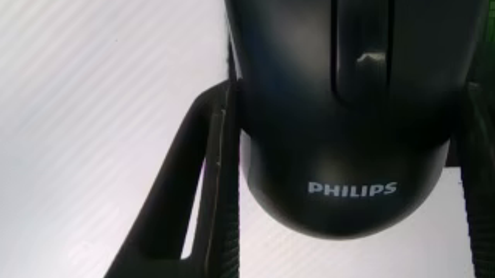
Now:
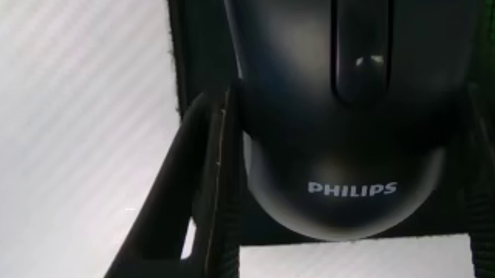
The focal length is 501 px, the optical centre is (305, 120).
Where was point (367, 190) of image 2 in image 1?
on the gripper
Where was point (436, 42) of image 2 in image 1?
on the gripper
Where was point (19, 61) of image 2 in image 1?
[113, 19]
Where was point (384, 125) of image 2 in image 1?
on the gripper
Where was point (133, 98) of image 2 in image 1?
[195, 50]
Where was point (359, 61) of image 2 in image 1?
moved
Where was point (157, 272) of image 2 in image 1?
on the gripper
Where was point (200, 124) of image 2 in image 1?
on the gripper
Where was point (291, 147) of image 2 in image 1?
on the gripper
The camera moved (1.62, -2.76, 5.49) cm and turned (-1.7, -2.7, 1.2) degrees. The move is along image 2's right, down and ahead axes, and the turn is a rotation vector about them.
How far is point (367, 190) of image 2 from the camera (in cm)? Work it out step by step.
Same point in image 1: it moves with the camera, so can't triangulate
Estimated depth ≈ 11.0 cm
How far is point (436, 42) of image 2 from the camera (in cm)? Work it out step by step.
Same point in image 1: it moves with the camera, so can't triangulate
Estimated depth ≈ 10.2 cm
